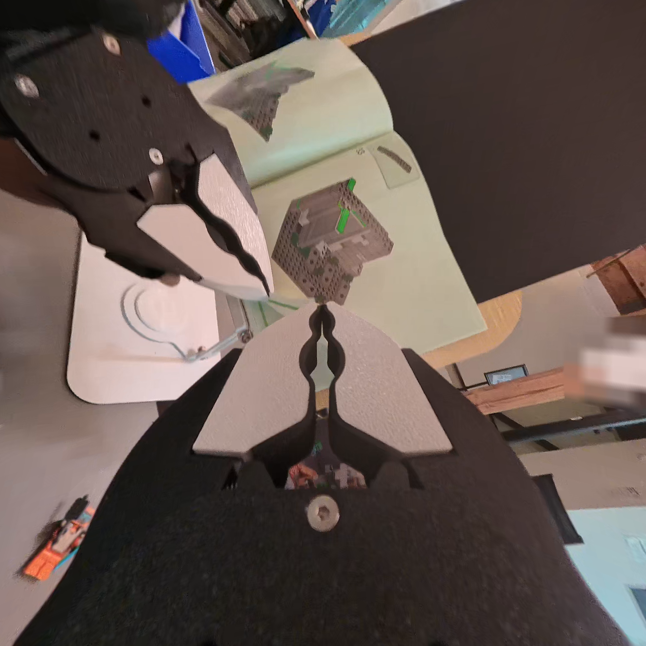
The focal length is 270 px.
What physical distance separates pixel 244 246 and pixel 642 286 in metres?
6.550

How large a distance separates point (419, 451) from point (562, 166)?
0.293 metres

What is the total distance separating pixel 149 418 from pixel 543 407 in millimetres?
4708

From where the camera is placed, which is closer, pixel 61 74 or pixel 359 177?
pixel 61 74

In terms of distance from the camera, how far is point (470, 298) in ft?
0.715

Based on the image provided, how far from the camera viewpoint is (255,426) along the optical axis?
0.227ft

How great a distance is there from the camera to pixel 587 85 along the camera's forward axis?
0.238m

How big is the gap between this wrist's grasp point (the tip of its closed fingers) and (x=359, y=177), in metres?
0.158

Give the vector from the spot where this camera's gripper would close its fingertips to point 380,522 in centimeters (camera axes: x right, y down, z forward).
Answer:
(1.0, 4.4, -9.6)

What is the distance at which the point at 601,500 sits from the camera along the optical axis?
3256 mm

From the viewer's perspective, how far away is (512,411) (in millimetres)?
4023

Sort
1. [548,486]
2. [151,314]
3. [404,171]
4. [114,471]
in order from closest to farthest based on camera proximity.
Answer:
[404,171]
[114,471]
[151,314]
[548,486]

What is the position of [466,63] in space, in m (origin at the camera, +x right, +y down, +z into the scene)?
(0.133, -0.241, 0.251)

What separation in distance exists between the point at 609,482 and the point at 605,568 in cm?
92.4

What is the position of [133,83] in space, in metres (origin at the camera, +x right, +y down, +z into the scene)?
(-0.085, -0.108, 0.122)

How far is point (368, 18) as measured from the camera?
14.674ft

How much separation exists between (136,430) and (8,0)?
12.30 inches

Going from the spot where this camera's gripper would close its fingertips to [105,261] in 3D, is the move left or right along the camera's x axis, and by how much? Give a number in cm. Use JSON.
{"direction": "left", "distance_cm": 25.7}

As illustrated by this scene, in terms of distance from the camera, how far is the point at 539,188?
22.7 cm

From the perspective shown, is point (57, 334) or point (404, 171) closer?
point (404, 171)

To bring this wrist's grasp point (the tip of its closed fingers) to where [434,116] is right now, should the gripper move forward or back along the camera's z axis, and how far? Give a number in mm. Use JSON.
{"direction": "forward", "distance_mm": 101}

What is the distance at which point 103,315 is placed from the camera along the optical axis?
0.297 m

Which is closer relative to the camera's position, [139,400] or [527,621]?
[527,621]

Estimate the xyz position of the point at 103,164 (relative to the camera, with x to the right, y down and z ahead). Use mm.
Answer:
(-95, -69, 117)

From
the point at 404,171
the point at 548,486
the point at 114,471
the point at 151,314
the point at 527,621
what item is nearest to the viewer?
the point at 527,621

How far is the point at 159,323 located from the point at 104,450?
14.4cm

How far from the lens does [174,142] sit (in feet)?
0.447
